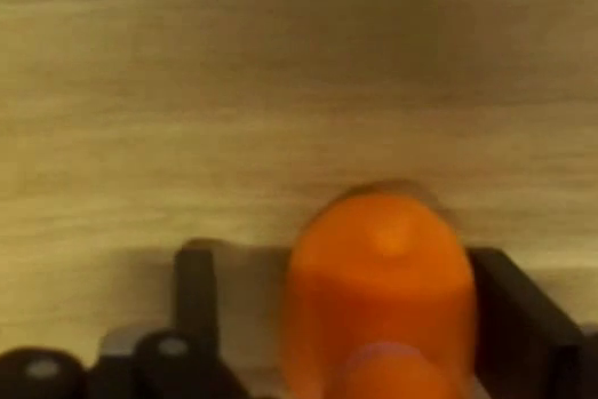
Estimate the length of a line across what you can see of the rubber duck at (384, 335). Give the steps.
Actual size ≈ 3.5 cm
Endpoints: (280, 332), (475, 338)
Size in pixels = √((475 − 280)² + (338 − 332)²) = 195 px
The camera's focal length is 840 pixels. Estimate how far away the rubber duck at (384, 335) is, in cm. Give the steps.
Depth = focal length × actual size ÷ size in pixels = 840 × 3.5 ÷ 195 = 15.1 cm
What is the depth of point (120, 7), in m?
0.16
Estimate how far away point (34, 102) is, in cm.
16.6
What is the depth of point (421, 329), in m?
0.14
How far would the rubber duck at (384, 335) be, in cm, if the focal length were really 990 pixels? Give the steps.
Depth = focal length × actual size ÷ size in pixels = 990 × 3.5 ÷ 195 = 17.8 cm
